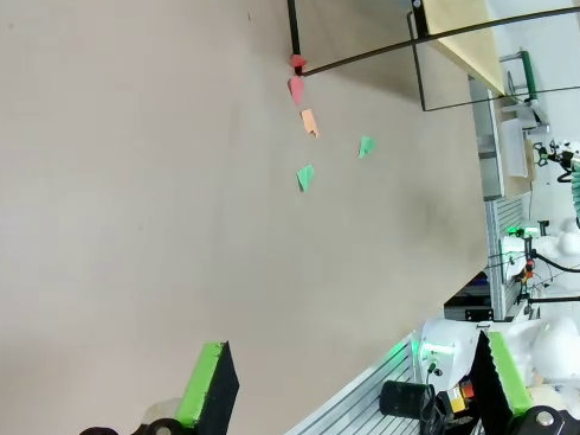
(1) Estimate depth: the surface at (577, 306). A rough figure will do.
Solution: Maybe 287 cm.
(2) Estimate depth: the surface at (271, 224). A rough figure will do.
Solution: Maybe 42 cm.
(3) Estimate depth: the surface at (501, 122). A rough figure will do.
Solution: Maybe 202 cm.
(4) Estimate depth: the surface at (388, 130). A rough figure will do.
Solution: Maybe 65 cm.
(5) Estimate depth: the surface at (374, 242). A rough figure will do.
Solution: Maybe 59 cm.
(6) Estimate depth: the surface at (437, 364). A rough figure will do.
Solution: Maybe 98 cm.
